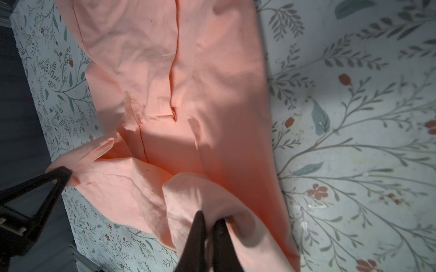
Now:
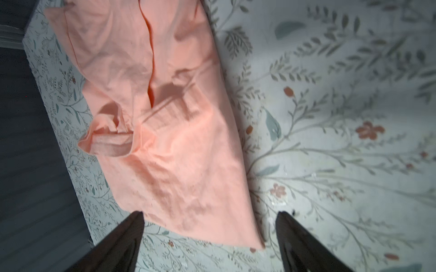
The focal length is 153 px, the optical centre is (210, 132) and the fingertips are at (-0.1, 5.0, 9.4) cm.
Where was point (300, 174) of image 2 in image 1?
[348, 173]
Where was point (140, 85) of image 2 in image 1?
[160, 68]
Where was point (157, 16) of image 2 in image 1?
out of view
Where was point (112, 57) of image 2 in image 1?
[126, 36]
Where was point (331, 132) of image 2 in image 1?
[393, 126]
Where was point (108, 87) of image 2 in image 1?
[118, 70]
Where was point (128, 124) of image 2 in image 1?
[138, 114]
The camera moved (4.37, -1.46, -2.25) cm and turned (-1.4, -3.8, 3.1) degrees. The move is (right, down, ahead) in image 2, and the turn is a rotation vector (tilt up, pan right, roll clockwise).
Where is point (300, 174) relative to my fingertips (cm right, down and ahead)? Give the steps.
Match in image 1: (348, 173)
Lens distortion: small
With the camera's turn undone = (348, 173) rotated by (1.4, 3.8, -3.1) degrees = (369, 163)
Disparity in x = 369 - 300 = 69 px
Pixels from centre = 369 - 210 = 159 px
Depth = (focal length * move right - pixels from centre * move ahead) / disparity = (153 * 4.37 - 159 * (-2.25)) / 69 = (668.61 - (-357.75)) / 69 = 1026.36 / 69 = 14.9 cm
Right of the camera ≈ 8.8 cm
Down from the camera ≈ 3.8 cm
From the fingertips = (right, down, depth) - fingertips = (8.8, 3.8, 14.9) - (-0.1, 5.0, 9.4) = (8.9, -1.2, 5.5) cm
Between the fingers? no
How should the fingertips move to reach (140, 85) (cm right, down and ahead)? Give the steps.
Match in image 1: (160, 68)
Lens distortion: small
With the camera's turn undone = (160, 68) rotated by (1.4, 3.8, -3.1) degrees = (167, 67)
Disparity in x = 167 - 140 = 27 px
Pixels from centre = 167 - 210 = -43 px
Depth = (focal length * move right - pixels from centre * move ahead) / disparity = (153 * 4.37 - (-43) * (-2.25)) / 27 = (668.61 - 96.75) / 27 = 571.86 / 27 = 21.2 cm
Right of the camera ≈ -9.6 cm
Down from the camera ≈ -6.1 cm
From the fingertips = (right, down, depth) - fingertips = (-9.6, -6.1, 21.2) - (-0.1, 5.0, 9.4) = (-9.5, -11.1, 11.8) cm
Between the fingers? no
